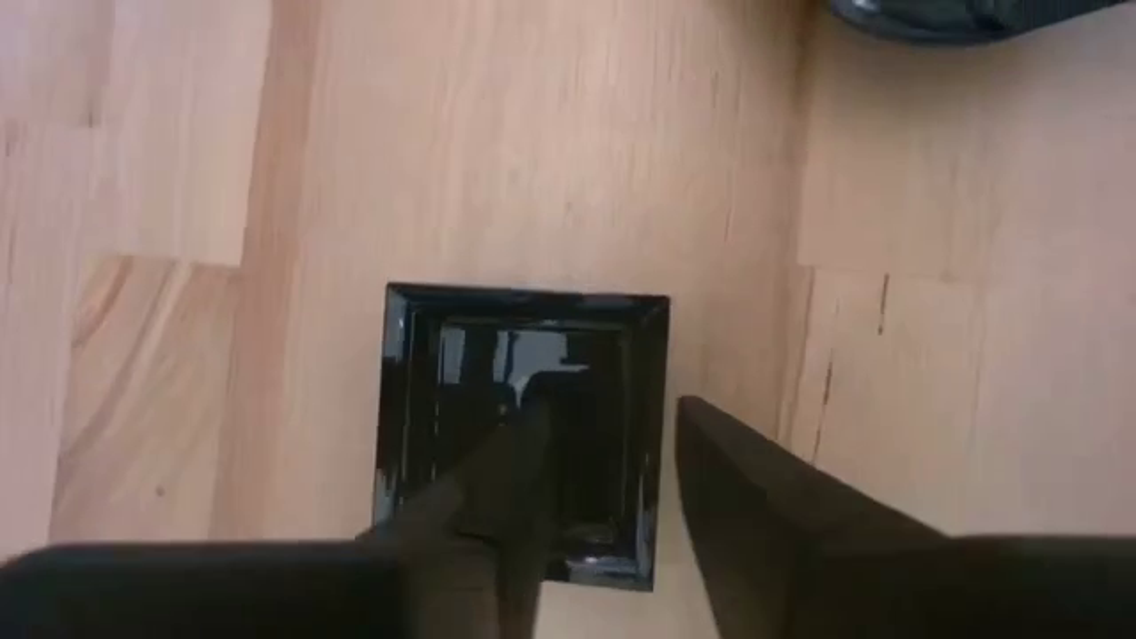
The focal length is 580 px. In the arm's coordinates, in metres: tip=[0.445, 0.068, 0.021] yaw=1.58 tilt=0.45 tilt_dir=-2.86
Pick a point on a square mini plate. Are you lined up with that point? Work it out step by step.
Square mini plate: pixel (474, 339)
Where the gripper would land: (619, 420)
Error right in the picture ≈ -0.028 m
Error up in the picture ≈ 0.015 m
Picture right, in the arm's axes = (cos(yaw), sin(yaw)) = (cos(1.58), sin(1.58)) = (-0.009, 1.000)
Picture up, in the arm's axes = (-sin(yaw), cos(yaw)) = (-1.000, -0.009)
Move = error right × picture right + error up × picture up = -0.028 × (-0.009, 1.000) + 0.015 × (-1.000, -0.009) = (-0.015, -0.028) m
Target = tip + move = (0.445, 0.068) + (-0.015, -0.028) = (0.430, 0.040) m
Distance to move = √((-0.015)² + (-0.028)²) = 0.032 m
Lined up (within 0.02 m)? 0.032 ≥ 0.02, so no
